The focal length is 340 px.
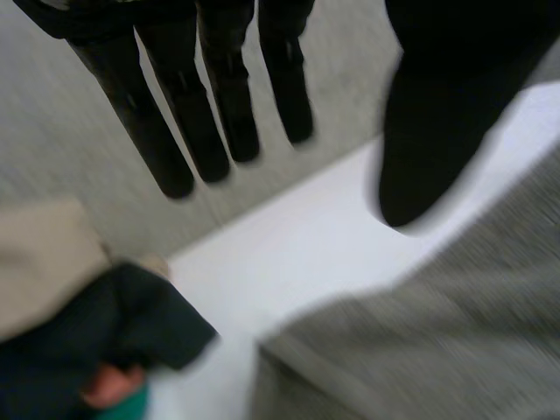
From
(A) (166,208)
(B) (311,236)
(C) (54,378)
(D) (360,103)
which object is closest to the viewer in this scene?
(C) (54,378)

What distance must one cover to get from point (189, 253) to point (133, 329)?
347 mm

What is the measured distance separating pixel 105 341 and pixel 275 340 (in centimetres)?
14.0

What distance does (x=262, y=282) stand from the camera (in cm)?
41.9

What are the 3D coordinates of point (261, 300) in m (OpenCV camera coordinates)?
(-0.022, 0.098, 0.382)

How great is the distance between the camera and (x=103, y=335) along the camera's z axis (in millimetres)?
269

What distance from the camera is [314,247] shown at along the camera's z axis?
0.446 m

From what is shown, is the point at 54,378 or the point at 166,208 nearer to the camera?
the point at 54,378

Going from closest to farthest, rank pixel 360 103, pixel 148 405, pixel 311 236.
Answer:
1. pixel 148 405
2. pixel 311 236
3. pixel 360 103

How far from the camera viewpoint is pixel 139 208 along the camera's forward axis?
23.69 inches

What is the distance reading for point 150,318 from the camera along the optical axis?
0.957ft

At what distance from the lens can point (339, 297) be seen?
33.1 centimetres

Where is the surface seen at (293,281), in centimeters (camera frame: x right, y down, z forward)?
(1.4, 7.8, 39.2)

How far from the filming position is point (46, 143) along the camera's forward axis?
52.6cm

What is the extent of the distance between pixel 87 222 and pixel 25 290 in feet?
0.216

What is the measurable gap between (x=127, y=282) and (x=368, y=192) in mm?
377

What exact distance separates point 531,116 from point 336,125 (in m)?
0.363

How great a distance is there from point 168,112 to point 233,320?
402 mm

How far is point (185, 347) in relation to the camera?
0.300 meters

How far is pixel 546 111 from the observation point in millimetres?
546

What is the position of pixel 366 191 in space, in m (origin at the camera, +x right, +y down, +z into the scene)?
(0.136, -0.035, 0.546)

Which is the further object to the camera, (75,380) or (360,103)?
(360,103)
